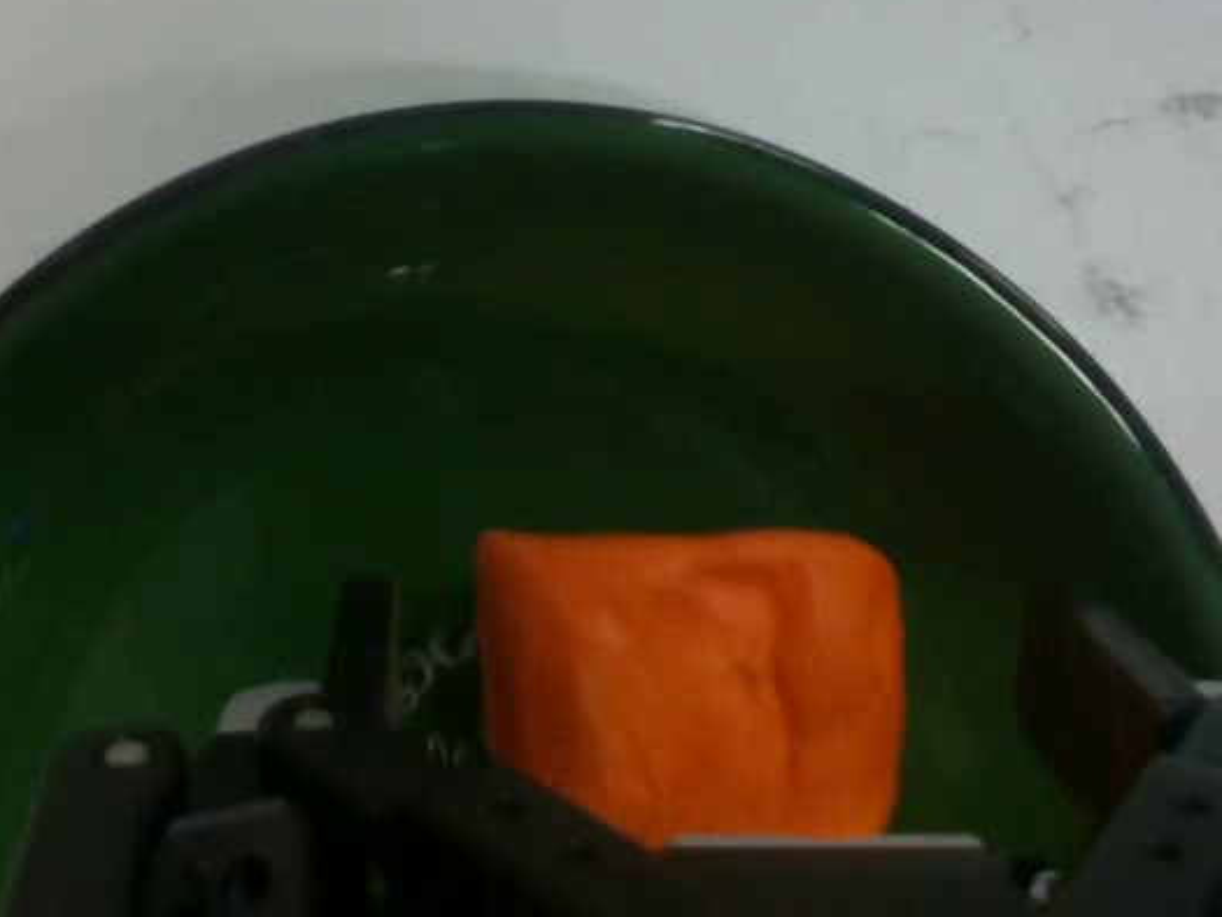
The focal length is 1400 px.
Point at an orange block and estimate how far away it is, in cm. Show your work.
Position in the image: (692, 683)
Opposite edges: (486, 691), (907, 684)
Size in the image = √((907 - 486)² + (691 - 684)²) = 421 px
True size ≈ 5.9 cm
Distance from the camera = focal length × true size / size in the image = 1400 × 5.9 / 421 = 19.6 cm
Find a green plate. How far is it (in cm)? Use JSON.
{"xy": [199, 406], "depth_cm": 24.1}
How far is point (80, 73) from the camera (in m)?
0.264
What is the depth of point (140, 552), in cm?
23.9
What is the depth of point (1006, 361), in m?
0.233
